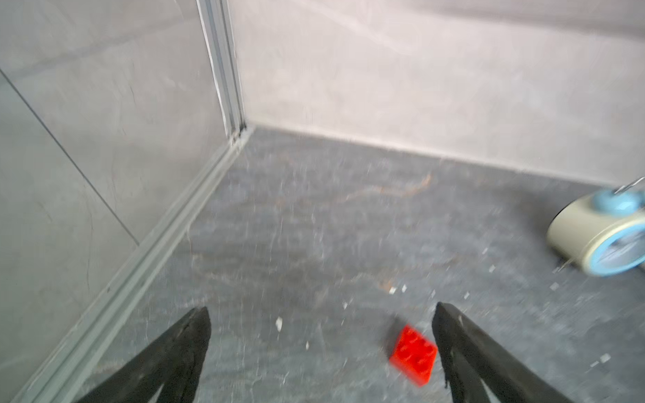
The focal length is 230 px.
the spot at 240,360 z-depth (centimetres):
22.0
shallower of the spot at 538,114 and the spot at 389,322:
spot at 389,322
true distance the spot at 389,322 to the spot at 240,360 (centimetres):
15.0
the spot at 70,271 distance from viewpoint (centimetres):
24.9
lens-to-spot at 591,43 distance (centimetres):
32.3
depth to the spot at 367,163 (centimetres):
41.9
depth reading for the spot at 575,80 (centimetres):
35.5
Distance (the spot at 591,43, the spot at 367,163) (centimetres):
35.1
